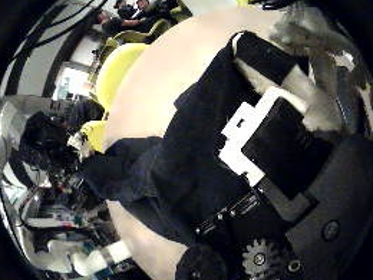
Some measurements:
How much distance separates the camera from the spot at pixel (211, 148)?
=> 102 millimeters
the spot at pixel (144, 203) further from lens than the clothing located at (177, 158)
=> Yes
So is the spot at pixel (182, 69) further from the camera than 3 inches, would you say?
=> Yes
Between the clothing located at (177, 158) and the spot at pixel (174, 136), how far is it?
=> 22 millimeters
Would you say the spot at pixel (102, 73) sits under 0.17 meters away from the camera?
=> No
